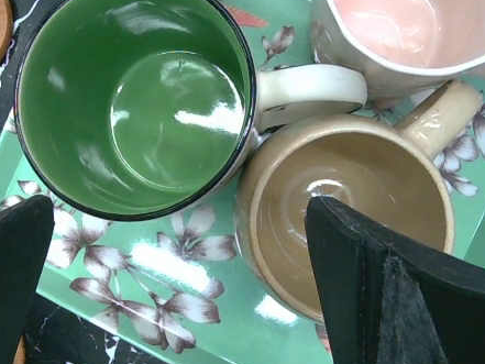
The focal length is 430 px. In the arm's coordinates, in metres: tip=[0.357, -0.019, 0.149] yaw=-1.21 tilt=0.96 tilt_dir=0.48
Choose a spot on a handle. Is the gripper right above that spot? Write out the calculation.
Handle: at (434, 123)
Where the gripper would land: (188, 201)
Gap right in the image ≈ 0.104 m
Gap up in the image ≈ 0.033 m
Image right, in the arm's axes = (cos(yaw), sin(yaw)) = (cos(-1.21), sin(-1.21)) = (0.353, -0.936)
Image up, in the arm's axes = (-sin(yaw), cos(yaw)) = (0.936, 0.353)
Move = gap right × image right + gap up × image up = 0.104 × (0.353, -0.936) + 0.033 × (0.936, 0.353) = (0.068, -0.086) m
Goal = tip + move = (0.357, -0.019) + (0.068, -0.086) = (0.425, -0.105) m
Length of the move = √(0.068² + (-0.086)²) = 0.110 m
Lined up (within 0.02 m)? 0.110 ≥ 0.02, so no
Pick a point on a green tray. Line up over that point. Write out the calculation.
Green tray: at (168, 283)
Where the gripper would land: (188, 201)
Gap right in the image ≈ -0.031 m
Gap up in the image ≈ -0.057 m
Image right, in the arm's axes = (cos(yaw), sin(yaw)) = (cos(-1.21), sin(-1.21)) = (0.353, -0.936)
Image up, in the arm's axes = (-sin(yaw), cos(yaw)) = (0.936, 0.353)
Move = gap right × image right + gap up × image up = -0.031 × (0.353, -0.936) + (-0.057) × (0.936, 0.353) = (-0.064, 0.009) m
Goal = tip + move = (0.357, -0.019) + (-0.064, 0.009) = (0.293, -0.010) m
Length of the move = √((-0.064)² + 0.009²) = 0.065 m
Lined up to begin with (within 0.02 m)? 0.065 ≥ 0.02, so no
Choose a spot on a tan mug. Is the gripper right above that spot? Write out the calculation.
Tan mug: at (371, 164)
Where the gripper would land: (188, 201)
Gap right in the image ≈ 0.084 m
Gap up in the image ≈ 0.018 m
Image right, in the arm's axes = (cos(yaw), sin(yaw)) = (cos(-1.21), sin(-1.21)) = (0.353, -0.936)
Image up, in the arm's axes = (-sin(yaw), cos(yaw)) = (0.936, 0.353)
Move = gap right × image right + gap up × image up = 0.084 × (0.353, -0.936) + 0.018 × (0.936, 0.353) = (0.046, -0.072) m
Goal = tip + move = (0.357, -0.019) + (0.046, -0.072) = (0.403, -0.091) m
Length of the move = √(0.046² + (-0.072)²) = 0.085 m
Lined up (within 0.02 m)? 0.085 ≥ 0.02, so no
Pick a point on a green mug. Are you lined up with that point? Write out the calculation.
Green mug: at (143, 103)
Where the gripper would land: (188, 201)
Gap right in the image ≈ -0.045 m
Gap up in the image ≈ 0.059 m
Image right, in the arm's axes = (cos(yaw), sin(yaw)) = (cos(-1.21), sin(-1.21)) = (0.353, -0.936)
Image up, in the arm's axes = (-sin(yaw), cos(yaw)) = (0.936, 0.353)
Move = gap right × image right + gap up × image up = -0.045 × (0.353, -0.936) + 0.059 × (0.936, 0.353) = (0.039, 0.063) m
Goal = tip + move = (0.357, -0.019) + (0.039, 0.063) = (0.396, 0.044) m
Length of the move = √(0.039² + 0.063²) = 0.074 m
Lined up (within 0.02 m)? 0.074 ≥ 0.02, so no
